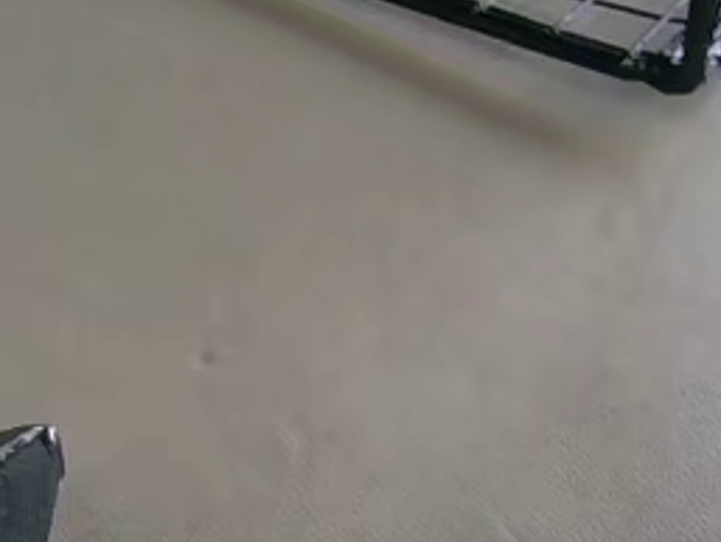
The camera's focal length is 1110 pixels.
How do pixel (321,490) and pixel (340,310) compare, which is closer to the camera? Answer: Pixel (321,490) is in front.
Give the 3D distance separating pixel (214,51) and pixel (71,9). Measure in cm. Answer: Close to 2.9 cm.
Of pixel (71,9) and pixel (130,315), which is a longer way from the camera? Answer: Pixel (71,9) sits farther back.
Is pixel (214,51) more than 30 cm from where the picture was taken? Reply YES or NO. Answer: NO
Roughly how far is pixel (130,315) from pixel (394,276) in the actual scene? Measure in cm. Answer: Estimated: 3.4 cm.
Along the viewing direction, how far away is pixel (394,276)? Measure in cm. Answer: 14.6 cm.
